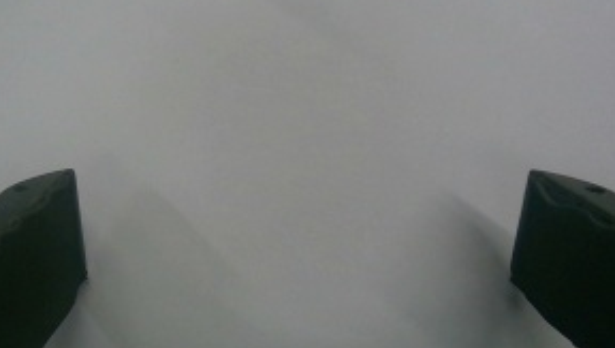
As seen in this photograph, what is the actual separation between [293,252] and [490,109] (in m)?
0.063

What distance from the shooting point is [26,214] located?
0.066m

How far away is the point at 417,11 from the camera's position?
0.133 meters

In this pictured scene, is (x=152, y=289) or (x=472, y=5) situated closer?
(x=152, y=289)

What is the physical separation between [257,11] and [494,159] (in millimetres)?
73

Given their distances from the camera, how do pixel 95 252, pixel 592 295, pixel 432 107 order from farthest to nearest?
pixel 432 107 → pixel 95 252 → pixel 592 295

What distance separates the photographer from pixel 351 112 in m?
0.118

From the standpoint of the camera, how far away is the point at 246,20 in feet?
0.412

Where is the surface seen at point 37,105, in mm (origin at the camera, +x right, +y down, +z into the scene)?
(-68, -17, 109)

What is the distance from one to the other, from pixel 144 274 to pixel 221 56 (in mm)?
59

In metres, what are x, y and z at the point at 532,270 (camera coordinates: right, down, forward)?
(0.040, 0.017, 0.088)

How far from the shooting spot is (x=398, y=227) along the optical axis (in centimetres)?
10.9

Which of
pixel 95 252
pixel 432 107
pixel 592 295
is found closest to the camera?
pixel 592 295

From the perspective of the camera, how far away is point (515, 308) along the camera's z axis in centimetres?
10.5

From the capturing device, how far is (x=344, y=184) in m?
0.111

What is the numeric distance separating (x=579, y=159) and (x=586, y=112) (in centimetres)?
1.4

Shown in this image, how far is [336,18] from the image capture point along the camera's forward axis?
12.9 cm

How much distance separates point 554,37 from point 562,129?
0.094 feet

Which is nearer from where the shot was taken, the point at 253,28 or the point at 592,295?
the point at 592,295

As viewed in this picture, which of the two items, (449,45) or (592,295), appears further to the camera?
(449,45)

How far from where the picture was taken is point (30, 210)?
0.068 meters

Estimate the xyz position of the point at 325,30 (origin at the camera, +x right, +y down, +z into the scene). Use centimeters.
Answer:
(0.5, -3.9, 12.7)

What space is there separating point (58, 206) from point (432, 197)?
80 mm
